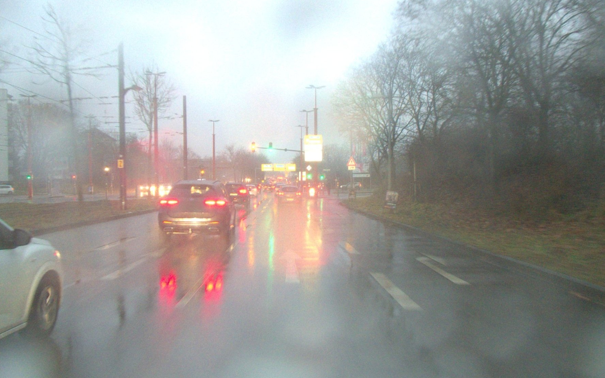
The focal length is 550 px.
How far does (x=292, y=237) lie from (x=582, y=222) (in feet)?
167

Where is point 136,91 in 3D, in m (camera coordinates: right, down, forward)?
(-8.60, -4.80, 28.43)

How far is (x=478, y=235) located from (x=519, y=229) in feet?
5.70

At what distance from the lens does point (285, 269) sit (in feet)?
213

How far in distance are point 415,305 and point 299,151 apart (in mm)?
58378

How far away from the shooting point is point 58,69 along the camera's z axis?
69.6 ft

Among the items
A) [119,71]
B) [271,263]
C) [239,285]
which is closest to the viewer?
[239,285]

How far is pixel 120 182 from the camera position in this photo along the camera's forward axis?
2834 cm

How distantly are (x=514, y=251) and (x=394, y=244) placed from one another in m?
16.8

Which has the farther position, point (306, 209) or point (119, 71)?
point (306, 209)

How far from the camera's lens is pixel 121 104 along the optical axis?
28376mm

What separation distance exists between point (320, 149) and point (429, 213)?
1550 inches

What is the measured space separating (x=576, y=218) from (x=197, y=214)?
1071cm

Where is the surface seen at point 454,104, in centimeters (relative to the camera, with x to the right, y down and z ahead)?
(658, -351, 2369)

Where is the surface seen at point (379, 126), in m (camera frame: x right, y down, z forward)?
(6.55, -5.04, 46.39)

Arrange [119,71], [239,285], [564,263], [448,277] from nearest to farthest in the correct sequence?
[448,277] < [564,263] < [239,285] < [119,71]

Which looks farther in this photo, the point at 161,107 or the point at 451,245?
the point at 161,107

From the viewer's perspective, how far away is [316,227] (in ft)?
215

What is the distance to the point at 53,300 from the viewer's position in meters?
4.94

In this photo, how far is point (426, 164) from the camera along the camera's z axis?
39.1 meters

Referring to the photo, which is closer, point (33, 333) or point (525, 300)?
point (33, 333)

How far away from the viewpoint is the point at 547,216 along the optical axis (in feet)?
56.8

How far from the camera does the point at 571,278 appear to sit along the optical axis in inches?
355
